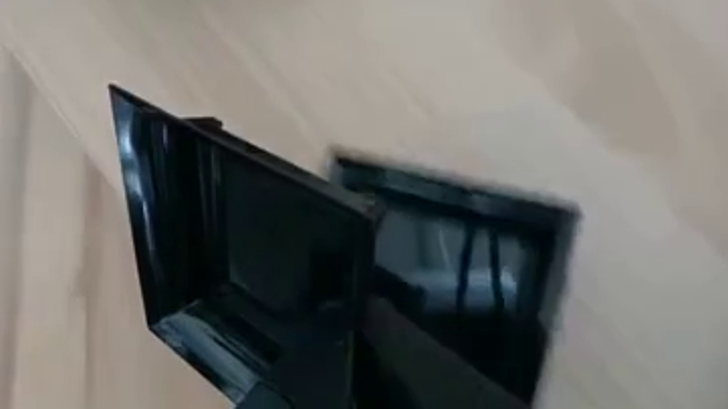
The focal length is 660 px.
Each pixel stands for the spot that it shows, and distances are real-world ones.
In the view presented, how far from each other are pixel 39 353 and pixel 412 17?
0.27 m

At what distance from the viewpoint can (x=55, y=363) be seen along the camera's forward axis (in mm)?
337

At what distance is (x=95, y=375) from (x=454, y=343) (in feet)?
0.80

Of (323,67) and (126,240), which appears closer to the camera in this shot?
(323,67)

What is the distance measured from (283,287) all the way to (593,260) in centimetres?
9.2

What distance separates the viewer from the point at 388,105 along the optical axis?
7.76 inches

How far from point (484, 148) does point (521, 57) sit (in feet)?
0.10

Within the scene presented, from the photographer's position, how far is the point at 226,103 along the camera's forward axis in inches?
7.97

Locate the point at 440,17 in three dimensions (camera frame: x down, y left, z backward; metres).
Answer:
(-0.056, -0.022, -0.202)

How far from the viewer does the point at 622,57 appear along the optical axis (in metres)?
0.19

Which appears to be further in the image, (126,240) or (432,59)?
(126,240)

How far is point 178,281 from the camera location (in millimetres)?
145

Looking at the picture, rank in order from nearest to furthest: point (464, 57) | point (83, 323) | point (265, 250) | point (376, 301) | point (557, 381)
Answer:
point (376, 301)
point (265, 250)
point (557, 381)
point (464, 57)
point (83, 323)

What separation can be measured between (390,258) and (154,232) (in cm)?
6.1

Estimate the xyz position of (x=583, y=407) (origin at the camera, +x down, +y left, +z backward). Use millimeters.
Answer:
(52, -55, -174)

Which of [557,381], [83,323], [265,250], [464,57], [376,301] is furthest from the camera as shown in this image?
[83,323]

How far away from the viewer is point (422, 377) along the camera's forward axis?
0.254 ft

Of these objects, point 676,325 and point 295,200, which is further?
point 676,325

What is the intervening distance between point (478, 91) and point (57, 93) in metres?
0.14

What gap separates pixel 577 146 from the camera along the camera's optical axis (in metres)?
0.19

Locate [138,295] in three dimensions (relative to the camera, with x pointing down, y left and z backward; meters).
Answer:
(0.049, 0.122, -0.342)

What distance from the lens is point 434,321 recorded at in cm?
16.6

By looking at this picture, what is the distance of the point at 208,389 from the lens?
0.33 metres
